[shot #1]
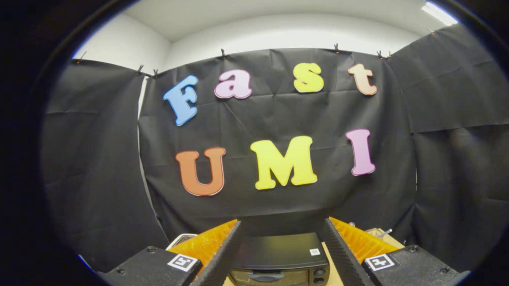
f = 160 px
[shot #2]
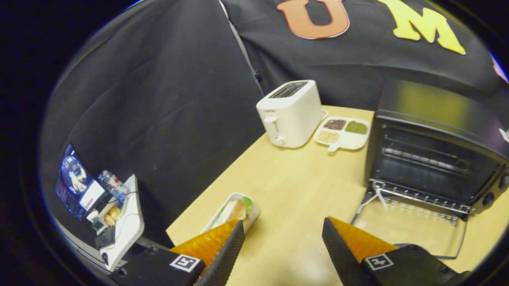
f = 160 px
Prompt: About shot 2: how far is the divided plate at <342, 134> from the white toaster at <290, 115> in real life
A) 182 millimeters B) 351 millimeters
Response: A)

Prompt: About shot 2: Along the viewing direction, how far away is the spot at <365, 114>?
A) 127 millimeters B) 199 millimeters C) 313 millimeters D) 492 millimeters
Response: D)

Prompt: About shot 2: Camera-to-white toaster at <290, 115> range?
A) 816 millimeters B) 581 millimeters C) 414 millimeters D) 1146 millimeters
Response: C)

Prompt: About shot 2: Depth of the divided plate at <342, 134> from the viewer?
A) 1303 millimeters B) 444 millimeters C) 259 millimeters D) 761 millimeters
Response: B)

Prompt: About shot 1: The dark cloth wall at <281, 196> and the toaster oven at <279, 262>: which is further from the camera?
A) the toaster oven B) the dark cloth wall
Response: B)

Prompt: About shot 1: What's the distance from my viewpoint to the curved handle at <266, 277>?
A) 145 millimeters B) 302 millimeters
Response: B)

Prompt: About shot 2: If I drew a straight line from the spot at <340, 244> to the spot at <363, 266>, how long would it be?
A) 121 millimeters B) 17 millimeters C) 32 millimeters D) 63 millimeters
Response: C)

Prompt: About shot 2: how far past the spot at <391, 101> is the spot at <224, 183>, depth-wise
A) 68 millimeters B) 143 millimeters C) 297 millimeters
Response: C)

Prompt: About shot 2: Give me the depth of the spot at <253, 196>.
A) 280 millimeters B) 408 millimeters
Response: B)

